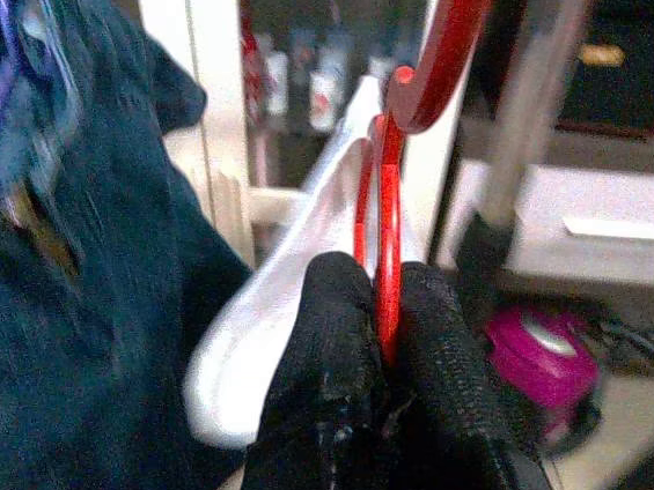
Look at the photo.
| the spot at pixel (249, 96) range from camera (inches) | 28.5 |
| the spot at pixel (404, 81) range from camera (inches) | 2.8 |
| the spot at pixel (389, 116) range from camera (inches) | 2.9 |
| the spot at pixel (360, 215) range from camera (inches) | 4.9 |
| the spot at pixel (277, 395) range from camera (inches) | 2.5 |
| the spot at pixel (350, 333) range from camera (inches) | 2.6 |
